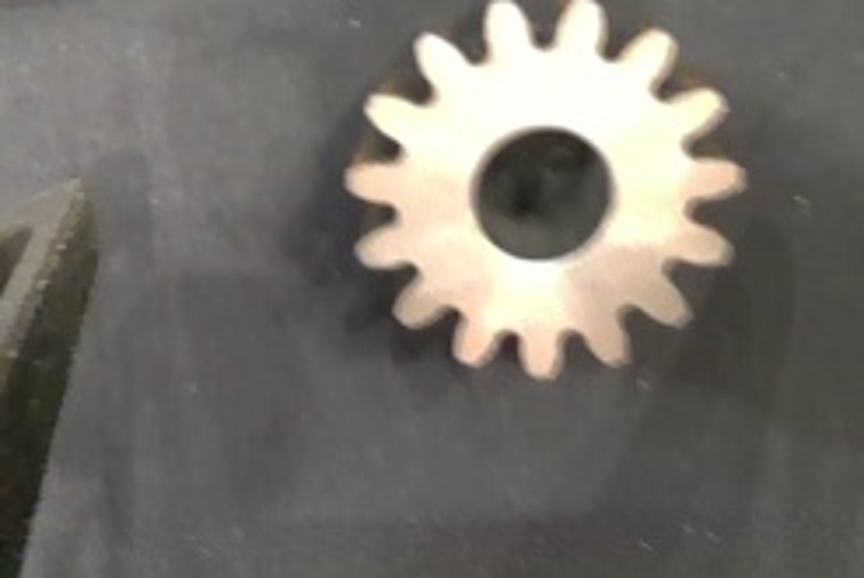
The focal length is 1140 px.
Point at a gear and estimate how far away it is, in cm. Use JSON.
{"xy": [540, 120], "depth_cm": 13.3}
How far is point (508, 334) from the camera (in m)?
0.154
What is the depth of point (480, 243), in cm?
13.6
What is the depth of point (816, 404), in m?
0.154
